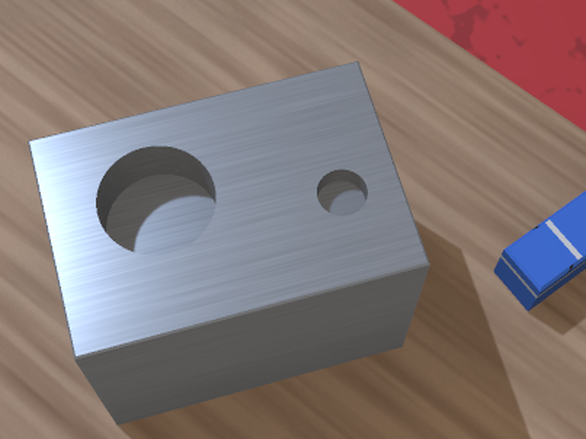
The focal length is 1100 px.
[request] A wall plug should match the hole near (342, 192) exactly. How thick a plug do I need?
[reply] 1cm.
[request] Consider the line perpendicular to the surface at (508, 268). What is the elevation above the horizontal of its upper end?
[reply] 0 degrees.
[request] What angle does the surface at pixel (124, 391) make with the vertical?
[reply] 0 degrees.
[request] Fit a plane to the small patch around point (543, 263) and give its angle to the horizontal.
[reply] 0 degrees.
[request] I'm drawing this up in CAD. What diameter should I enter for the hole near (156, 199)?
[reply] 3cm.
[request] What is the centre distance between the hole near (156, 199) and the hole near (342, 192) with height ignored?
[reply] 4cm.
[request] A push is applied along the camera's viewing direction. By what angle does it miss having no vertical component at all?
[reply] 67 degrees.
